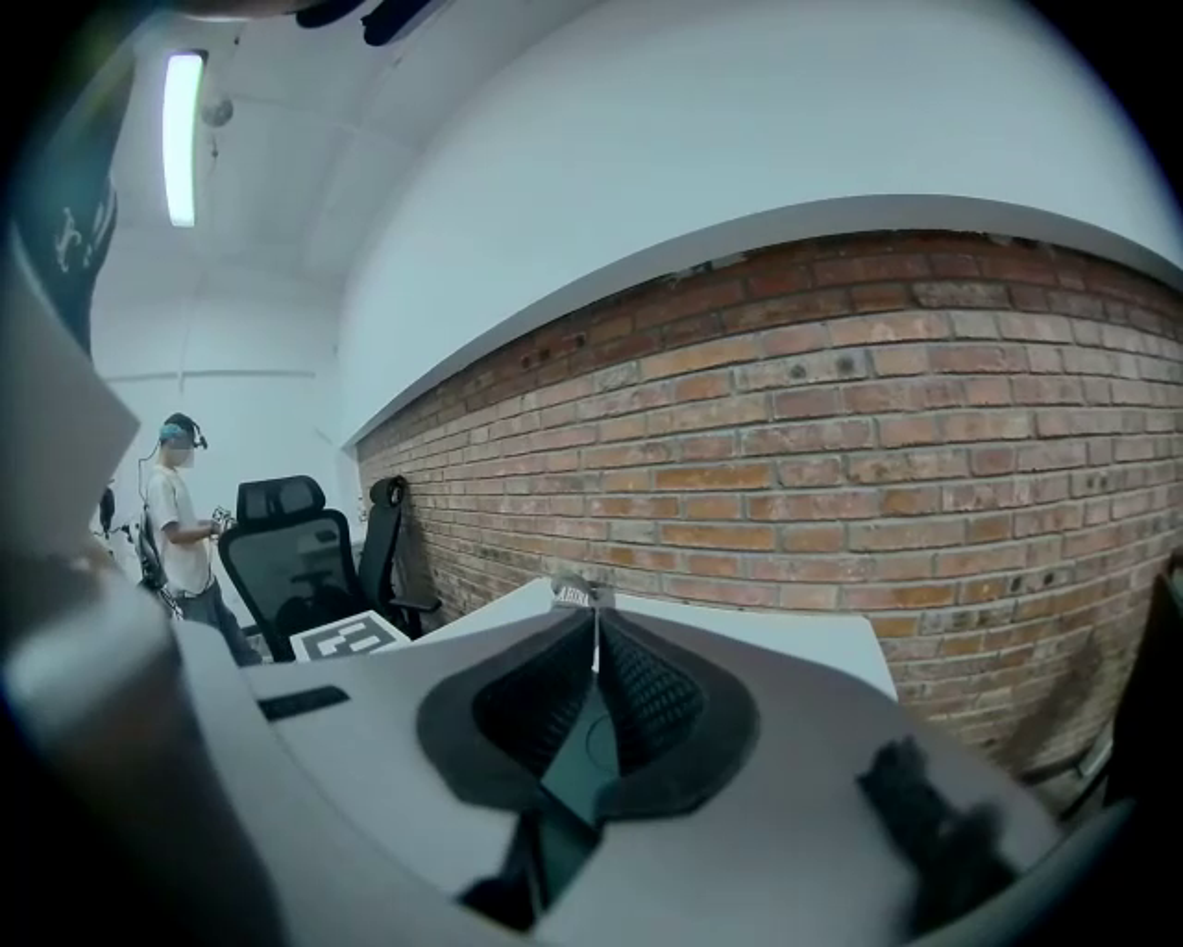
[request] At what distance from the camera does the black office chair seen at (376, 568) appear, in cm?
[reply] I'd say 118.1cm.
